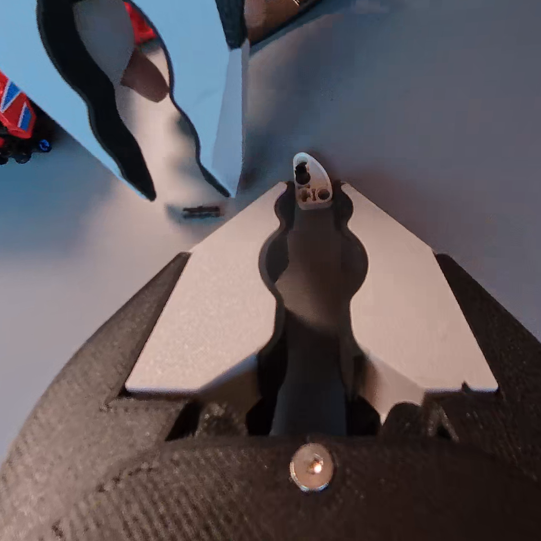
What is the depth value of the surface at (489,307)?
Roughly 76 millimetres from the viewpoint.
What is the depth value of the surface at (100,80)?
Roughly 124 millimetres from the viewpoint.
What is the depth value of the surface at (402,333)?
Roughly 74 millimetres from the viewpoint.
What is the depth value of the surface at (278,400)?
Roughly 145 millimetres from the viewpoint.
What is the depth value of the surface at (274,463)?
Roughly 55 millimetres from the viewpoint.
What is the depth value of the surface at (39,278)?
Roughly 179 millimetres from the viewpoint.
